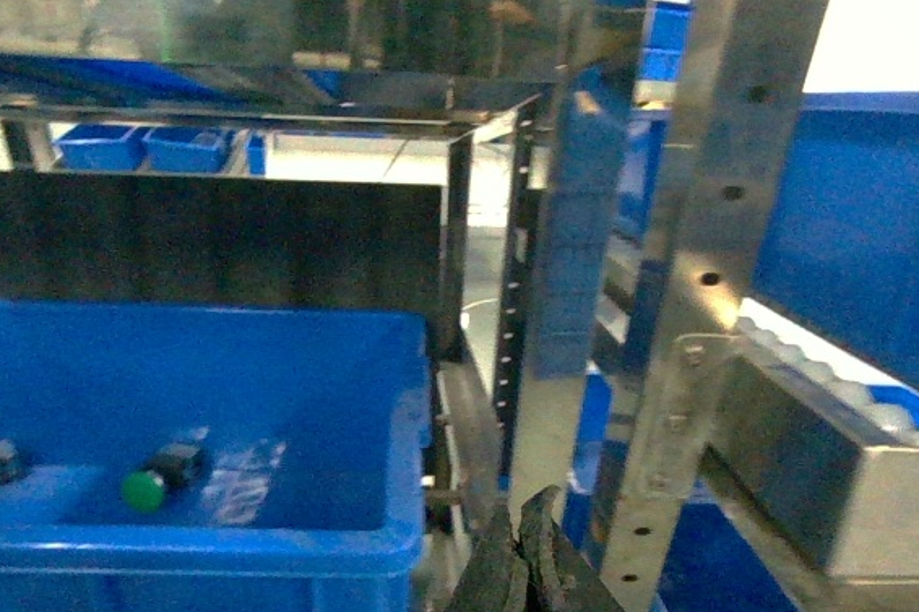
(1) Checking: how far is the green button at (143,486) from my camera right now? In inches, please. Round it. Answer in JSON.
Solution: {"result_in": 22}
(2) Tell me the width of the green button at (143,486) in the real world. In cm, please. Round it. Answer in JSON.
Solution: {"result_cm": 4}
